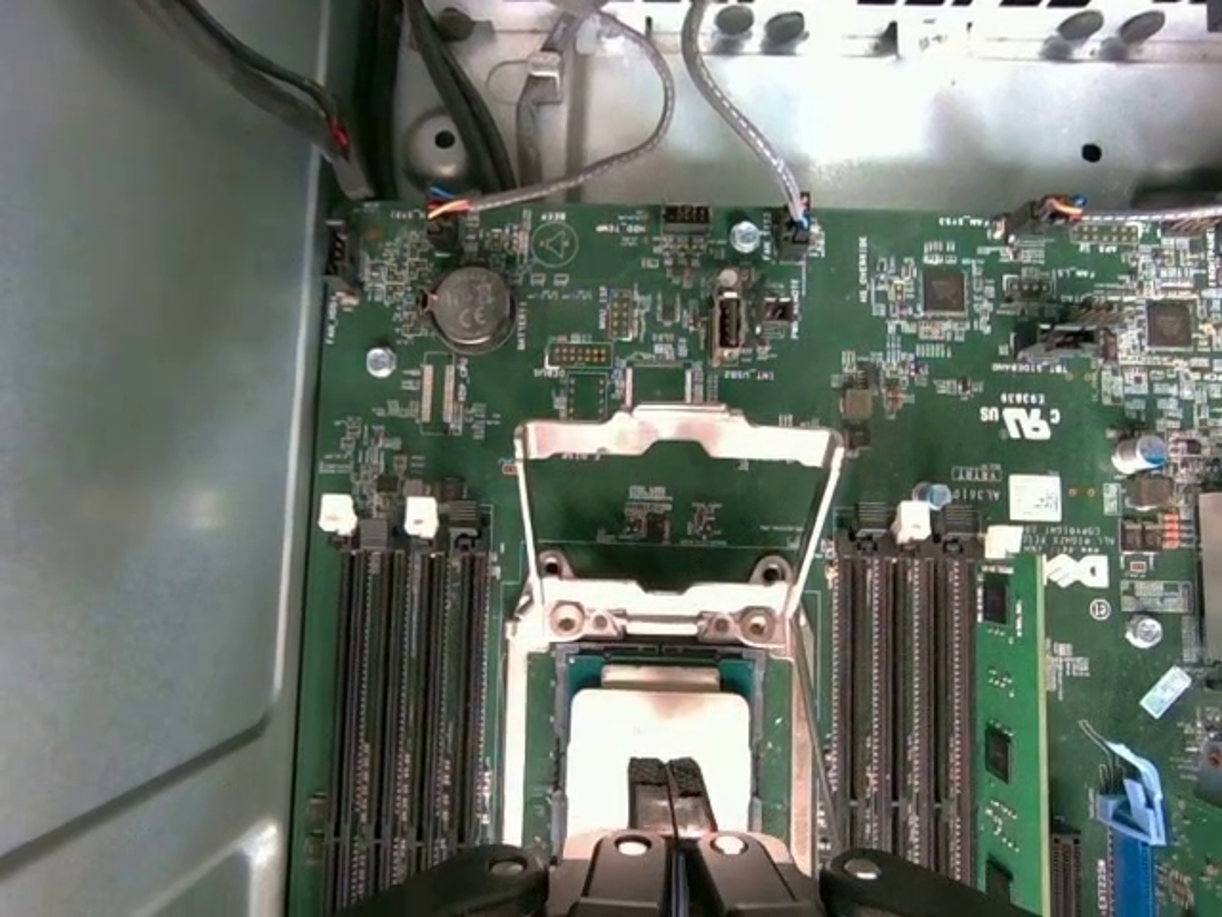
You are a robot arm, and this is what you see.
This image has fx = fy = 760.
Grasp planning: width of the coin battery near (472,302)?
2.2 centimeters.
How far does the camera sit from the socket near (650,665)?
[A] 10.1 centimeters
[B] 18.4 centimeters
[B] 18.4 centimeters
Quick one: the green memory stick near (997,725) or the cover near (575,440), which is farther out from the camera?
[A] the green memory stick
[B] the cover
[A] the green memory stick
